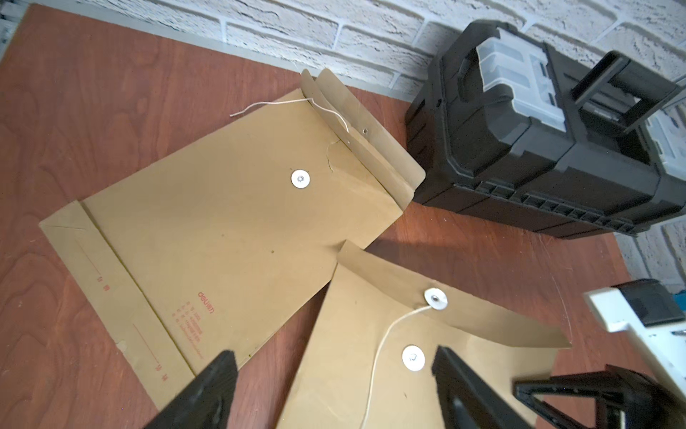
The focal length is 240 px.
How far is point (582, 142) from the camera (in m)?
0.280
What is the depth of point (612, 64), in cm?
28.0
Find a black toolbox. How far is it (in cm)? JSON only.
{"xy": [532, 143], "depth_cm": 26.7}
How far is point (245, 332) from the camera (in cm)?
26.5
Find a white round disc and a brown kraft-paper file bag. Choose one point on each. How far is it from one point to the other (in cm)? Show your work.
White round disc: pixel (413, 355), depth ≈ 27.1 cm
Brown kraft-paper file bag: pixel (196, 252), depth ≈ 28.2 cm
Offset across the image ≈ 27.2 cm
Depth offset = 28.2 - 27.1 = 1.1 cm
Straight-line distance = √(offset across the image² + depth offset²) = √(27.2² + 1.1²) = 27.2 cm
